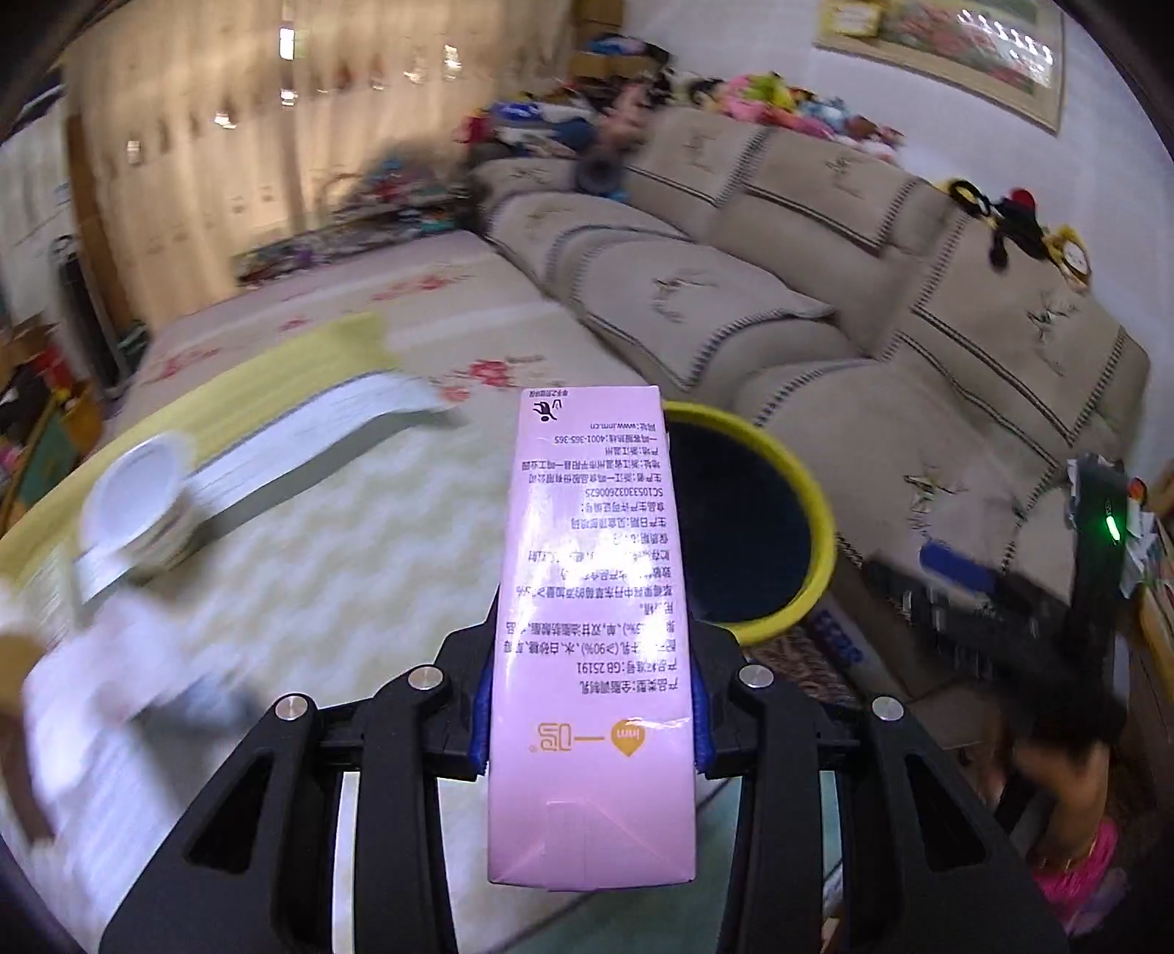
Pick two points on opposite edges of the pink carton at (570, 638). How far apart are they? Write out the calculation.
True span ≈ 3.6 cm
Edge pixels: (496, 638), (687, 638)
Span in pixels = 687 - 496 = 191 px
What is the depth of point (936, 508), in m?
0.632
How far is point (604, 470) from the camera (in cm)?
10.3
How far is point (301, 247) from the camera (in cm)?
174.9
